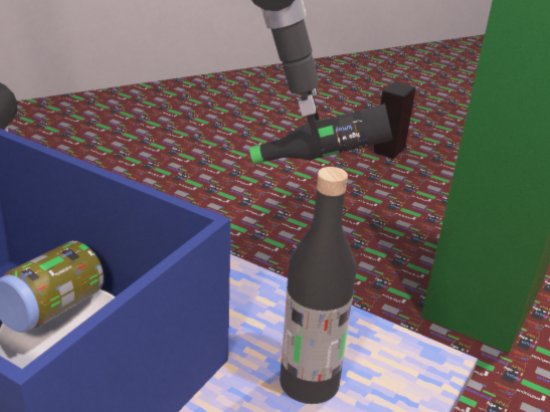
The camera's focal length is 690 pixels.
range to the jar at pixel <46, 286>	0.79 meters
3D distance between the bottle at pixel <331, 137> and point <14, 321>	0.56 meters
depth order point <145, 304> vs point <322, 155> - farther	point <322, 155>
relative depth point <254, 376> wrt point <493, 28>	-0.74 meters
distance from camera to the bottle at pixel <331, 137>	1.10 meters
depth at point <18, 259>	1.03 meters
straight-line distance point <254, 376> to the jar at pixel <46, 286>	0.28 meters
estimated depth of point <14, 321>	0.79 meters
